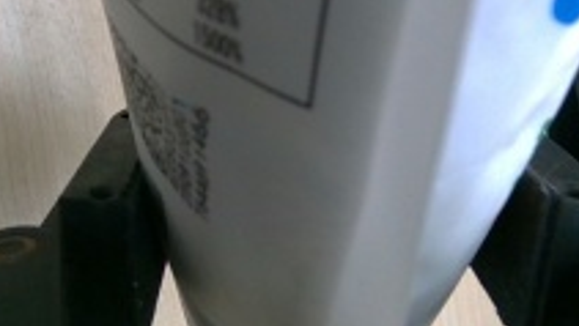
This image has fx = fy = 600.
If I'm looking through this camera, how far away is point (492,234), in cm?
Maybe 9.0 centimetres.
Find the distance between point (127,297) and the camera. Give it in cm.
Looks like 7.6 centimetres.
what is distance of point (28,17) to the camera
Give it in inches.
Estimated at 5.9 inches.
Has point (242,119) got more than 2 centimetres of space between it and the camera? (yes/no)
Yes.
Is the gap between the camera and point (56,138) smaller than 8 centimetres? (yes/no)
No.
